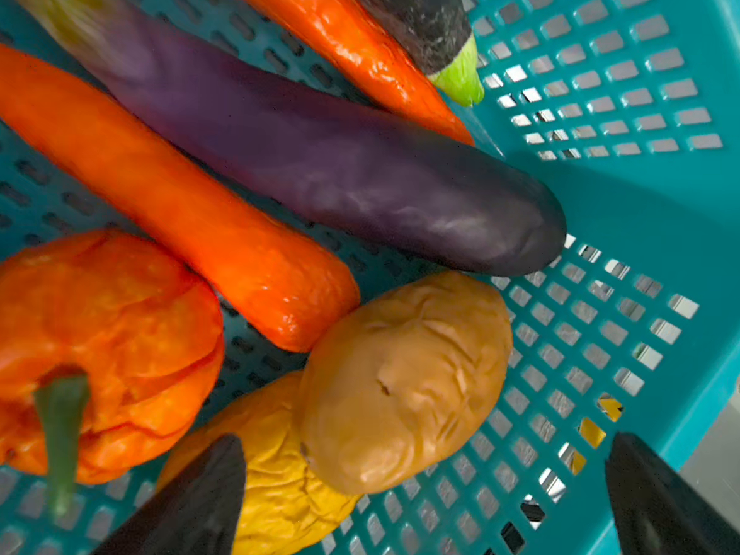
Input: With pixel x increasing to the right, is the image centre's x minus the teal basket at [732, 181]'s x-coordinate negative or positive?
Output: negative
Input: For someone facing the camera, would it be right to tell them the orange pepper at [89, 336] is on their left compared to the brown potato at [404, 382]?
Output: no
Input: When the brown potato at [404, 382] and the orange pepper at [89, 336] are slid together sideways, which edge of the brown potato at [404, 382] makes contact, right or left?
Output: left
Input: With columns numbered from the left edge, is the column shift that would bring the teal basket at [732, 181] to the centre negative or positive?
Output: negative
